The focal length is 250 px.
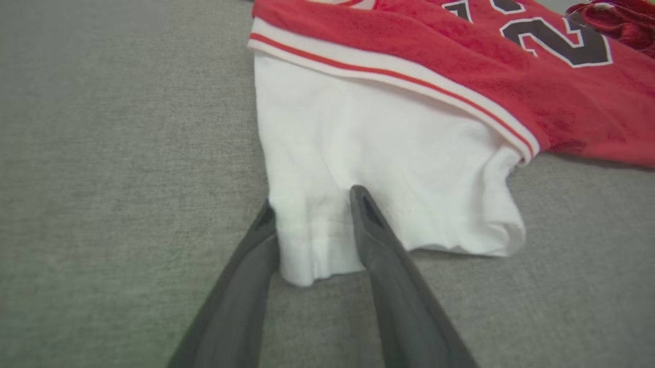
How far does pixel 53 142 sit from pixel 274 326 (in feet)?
0.401

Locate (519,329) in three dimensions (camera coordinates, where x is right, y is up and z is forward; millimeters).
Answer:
(71, -58, 90)

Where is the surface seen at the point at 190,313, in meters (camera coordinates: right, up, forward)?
(-0.043, -0.043, 0.077)

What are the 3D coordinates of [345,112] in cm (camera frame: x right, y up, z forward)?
(0.9, 3.3, 13.4)

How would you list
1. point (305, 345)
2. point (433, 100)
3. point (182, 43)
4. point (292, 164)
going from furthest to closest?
point (182, 43)
point (433, 100)
point (292, 164)
point (305, 345)

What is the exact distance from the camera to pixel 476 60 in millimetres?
133

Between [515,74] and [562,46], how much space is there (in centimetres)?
12.1

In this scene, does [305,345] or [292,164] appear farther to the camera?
[292,164]

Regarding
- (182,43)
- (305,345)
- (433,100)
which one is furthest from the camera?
(182,43)

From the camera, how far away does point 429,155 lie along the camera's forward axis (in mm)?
121

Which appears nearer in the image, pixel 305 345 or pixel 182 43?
pixel 305 345

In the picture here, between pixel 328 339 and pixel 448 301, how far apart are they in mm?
46

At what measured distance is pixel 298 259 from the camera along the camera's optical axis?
89mm

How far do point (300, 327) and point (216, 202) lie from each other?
55mm

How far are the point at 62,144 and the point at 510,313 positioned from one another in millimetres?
196

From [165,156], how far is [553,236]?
0.180 metres

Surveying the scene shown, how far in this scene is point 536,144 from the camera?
0.405 feet

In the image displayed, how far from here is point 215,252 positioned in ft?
0.288

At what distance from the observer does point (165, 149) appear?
0.355 feet

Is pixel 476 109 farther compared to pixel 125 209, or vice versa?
pixel 476 109

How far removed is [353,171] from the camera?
0.116m

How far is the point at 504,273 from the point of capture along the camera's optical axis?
0.332 ft

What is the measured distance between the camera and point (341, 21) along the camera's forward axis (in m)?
0.139
